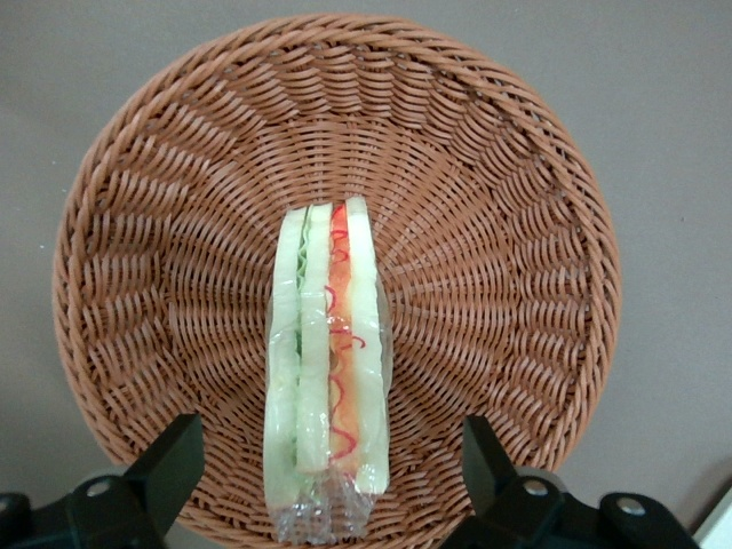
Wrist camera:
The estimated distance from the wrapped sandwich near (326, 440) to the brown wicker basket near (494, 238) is 15.6 centimeters.
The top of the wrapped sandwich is 13.1 centimeters above the table.
